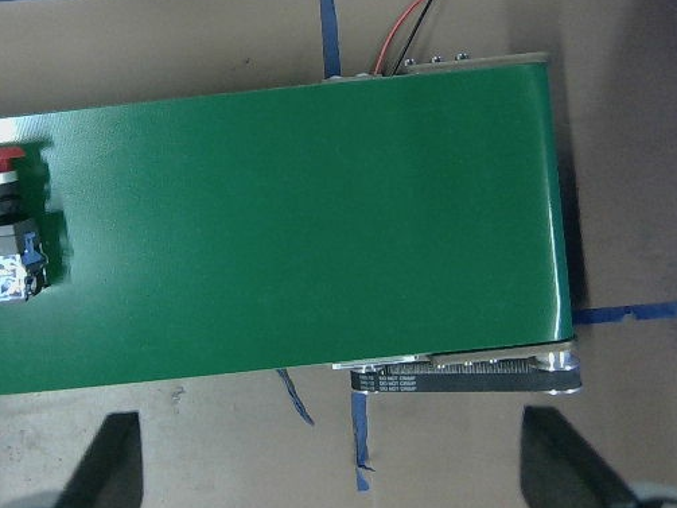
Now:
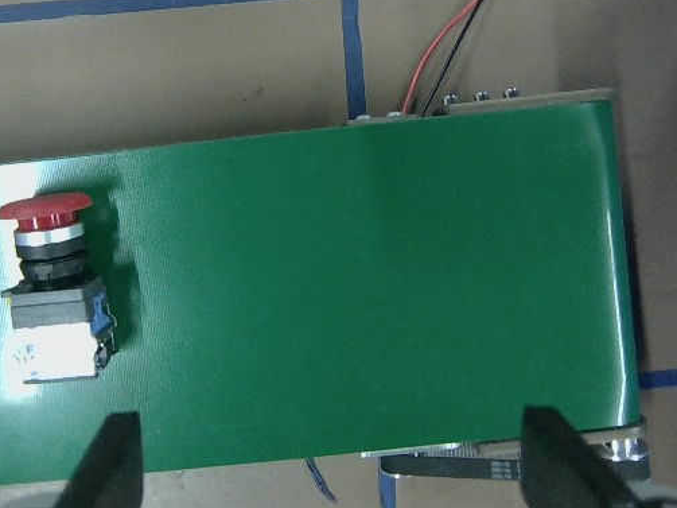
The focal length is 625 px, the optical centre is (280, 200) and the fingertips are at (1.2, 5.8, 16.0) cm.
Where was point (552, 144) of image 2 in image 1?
[495, 100]
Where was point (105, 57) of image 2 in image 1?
[110, 30]
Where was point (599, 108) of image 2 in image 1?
[536, 69]
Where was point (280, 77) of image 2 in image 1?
[265, 48]
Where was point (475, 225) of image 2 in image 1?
[428, 169]
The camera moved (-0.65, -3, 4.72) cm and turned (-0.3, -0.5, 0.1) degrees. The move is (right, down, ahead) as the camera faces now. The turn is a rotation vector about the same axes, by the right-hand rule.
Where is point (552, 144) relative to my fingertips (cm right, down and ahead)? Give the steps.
Same point in image 1: (495, 100)
Lens distortion: small
Without the rotation = (495, 100) rotated by (0.3, 0.5, -0.1) degrees = (501, 96)
Shift in x = 501 - 552 = -51 px
Pixels from centre = 501 - 280 = 221 px
Depth = (focal length * move right - pixels from centre * move ahead) / shift = (625 * (-0.65) - 221 * 4.72) / (-51) = (-406.25 - 1043.12) / (-51) = -1449.37 / (-51) = 28.4 cm
Right of the camera = (x - centre x) * depth / focal length = (552 - 280) * 28.4 / 625 = 12.4 cm
Down from the camera = (y - centre y) * depth / focal length = (144 - 200) * 28.4 / 625 = -2.5 cm
From the fingertips = (right, down, depth) - fingertips = (12.4, -2.5, 28.4) - (1.2, 5.8, 16.0) = (11.2, -8.3, 12.4) cm
Would the fingertips close on that exact spot? no
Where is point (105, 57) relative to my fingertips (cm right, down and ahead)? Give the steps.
Same point in image 1: (110, 30)
Lens distortion: small
Without the rotation = (110, 30) rotated by (0.3, 0.5, -0.1) degrees = (115, 27)
Shift in y = 27 - 57 = -30 px
Pixels from centre = 27 - 200 = -173 px
Depth = (focal length * move down - pixels from centre * move ahead) / shift = (625 * (-3) - (-173) * 4.72) / (-30) = (-1875 - (-816.56)) / (-30) = -1058.44 / (-30) = 35.3 cm
Right of the camera = (x - centre x) * depth / focal length = (105 - 280) * 35.3 / 625 = -9.9 cm
Down from the camera = (y - centre y) * depth / focal length = (57 - 200) * 35.3 / 625 = -8.1 cm
From the fingertips = (right, down, depth) - fingertips = (-9.9, -8.1, 35.3) - (1.2, 5.8, 16.0) = (-11.1, -13.9, 19.3) cm
Would the fingertips close on that exact spot? no
